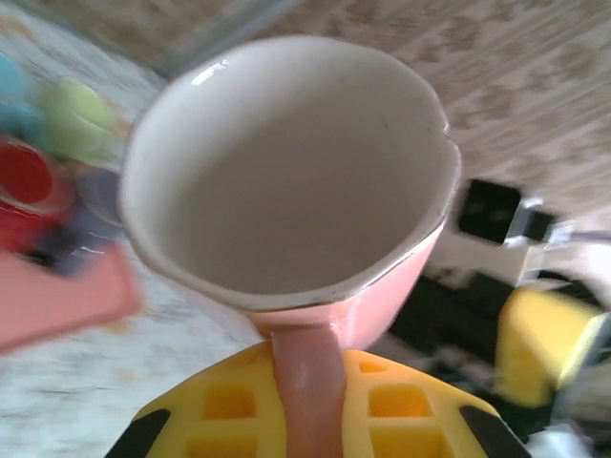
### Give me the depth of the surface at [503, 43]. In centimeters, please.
about 65 centimeters

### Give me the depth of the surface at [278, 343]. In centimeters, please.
about 8 centimeters

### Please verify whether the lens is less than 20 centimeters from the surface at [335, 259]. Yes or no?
yes

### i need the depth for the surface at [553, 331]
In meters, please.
about 0.15 meters

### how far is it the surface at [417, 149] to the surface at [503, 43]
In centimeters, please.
about 70 centimeters

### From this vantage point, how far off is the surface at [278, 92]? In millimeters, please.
about 116 millimeters

